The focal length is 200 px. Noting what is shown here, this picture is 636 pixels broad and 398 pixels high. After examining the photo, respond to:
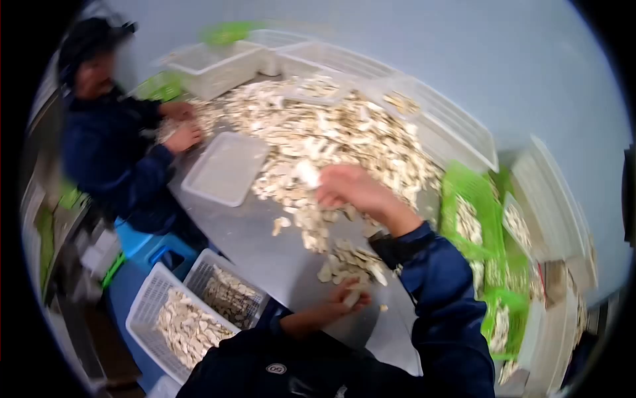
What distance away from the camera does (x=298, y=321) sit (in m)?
0.319

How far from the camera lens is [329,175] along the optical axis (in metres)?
0.309

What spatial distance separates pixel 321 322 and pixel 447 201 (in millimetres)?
544

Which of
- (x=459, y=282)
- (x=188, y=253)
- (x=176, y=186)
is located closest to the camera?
(x=459, y=282)

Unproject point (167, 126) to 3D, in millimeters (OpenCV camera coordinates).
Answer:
(-654, -285, 591)

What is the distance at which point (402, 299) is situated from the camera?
45.0 centimetres

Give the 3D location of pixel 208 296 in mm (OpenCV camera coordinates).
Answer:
(-642, 530, 844)

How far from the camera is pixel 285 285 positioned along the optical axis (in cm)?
42.9

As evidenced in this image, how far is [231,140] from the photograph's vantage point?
0.618 m

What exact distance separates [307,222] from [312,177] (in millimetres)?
246

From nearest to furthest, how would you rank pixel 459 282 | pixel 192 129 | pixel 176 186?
pixel 459 282, pixel 176 186, pixel 192 129

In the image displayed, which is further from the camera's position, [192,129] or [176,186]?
[192,129]

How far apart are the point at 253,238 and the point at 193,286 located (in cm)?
70.2

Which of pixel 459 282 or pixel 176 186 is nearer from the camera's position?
pixel 459 282

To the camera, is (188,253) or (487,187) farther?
(188,253)

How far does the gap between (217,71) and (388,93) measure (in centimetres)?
82.5

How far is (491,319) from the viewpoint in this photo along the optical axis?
13.76 inches

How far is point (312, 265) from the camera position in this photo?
1.541 feet

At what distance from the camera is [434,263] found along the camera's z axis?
0.832 ft

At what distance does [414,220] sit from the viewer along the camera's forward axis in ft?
0.898

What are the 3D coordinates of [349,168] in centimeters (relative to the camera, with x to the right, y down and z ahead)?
(3.1, -4.2, 30.2)

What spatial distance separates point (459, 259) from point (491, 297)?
39.5 centimetres

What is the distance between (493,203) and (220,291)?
1.318 m
